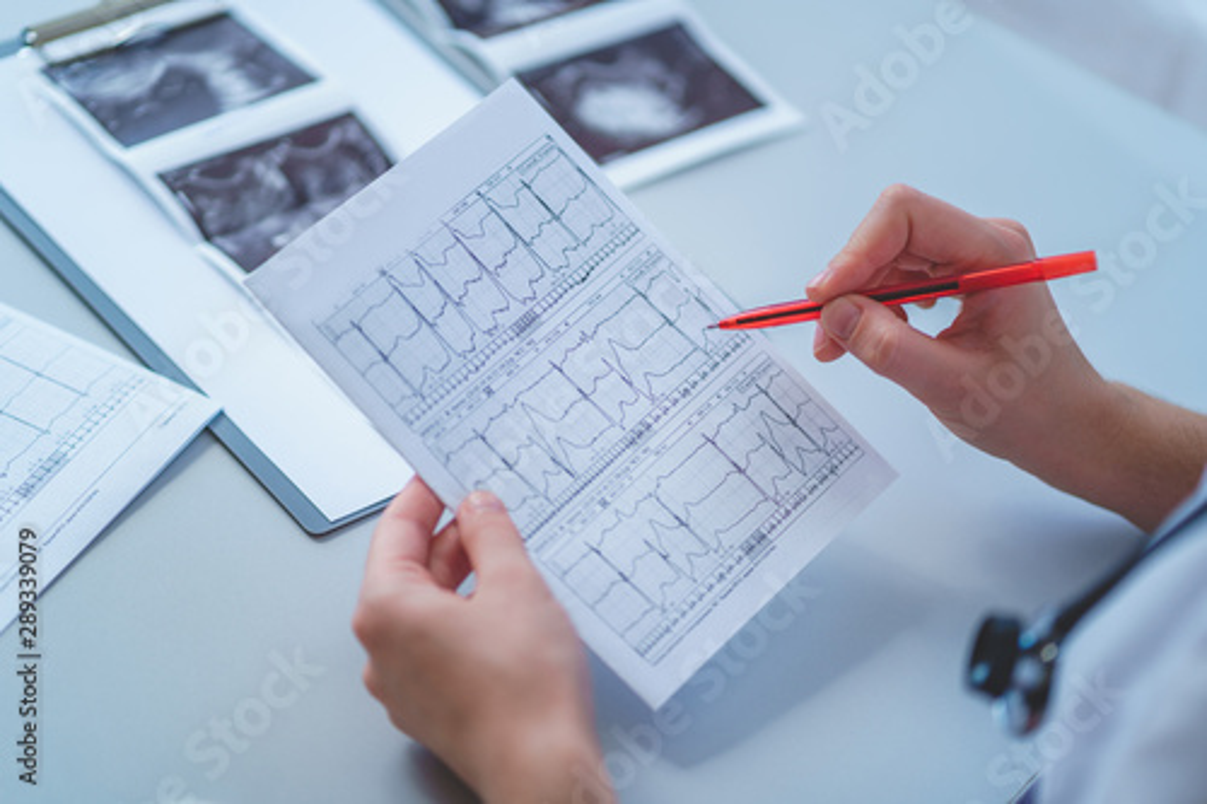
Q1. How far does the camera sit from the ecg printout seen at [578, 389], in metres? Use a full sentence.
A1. The range from the camera to the ecg printout seen at [578, 389] is 0.653 m.

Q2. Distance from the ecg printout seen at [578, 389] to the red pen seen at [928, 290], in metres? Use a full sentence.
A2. distance from the red pen seen at [928, 290] to the ecg printout seen at [578, 389] is roughly 0.131 m

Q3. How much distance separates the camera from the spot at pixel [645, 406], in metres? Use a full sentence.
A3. The spot at pixel [645, 406] is at a depth of 0.658 m.

